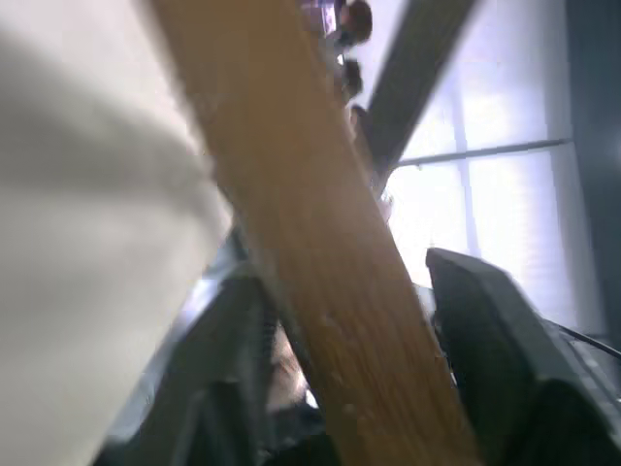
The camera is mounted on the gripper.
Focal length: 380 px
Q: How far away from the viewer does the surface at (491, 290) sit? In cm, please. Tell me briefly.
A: Relative to the camera, the surface at (491, 290) sits at a depth of 6.9 cm.
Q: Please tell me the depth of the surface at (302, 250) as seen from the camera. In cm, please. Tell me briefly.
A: The surface at (302, 250) is at a depth of 7.1 cm.
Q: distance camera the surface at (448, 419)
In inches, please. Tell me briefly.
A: Relative to the camera, the surface at (448, 419) sits at a depth of 2.7 in.
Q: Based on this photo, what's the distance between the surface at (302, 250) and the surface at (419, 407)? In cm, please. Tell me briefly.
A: The distance separating the surface at (302, 250) and the surface at (419, 407) is roughly 3.6 cm.
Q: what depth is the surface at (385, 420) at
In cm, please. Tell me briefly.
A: The camera sees the surface at (385, 420) at a depth of 7.1 cm.
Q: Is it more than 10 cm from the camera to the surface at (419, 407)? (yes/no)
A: no
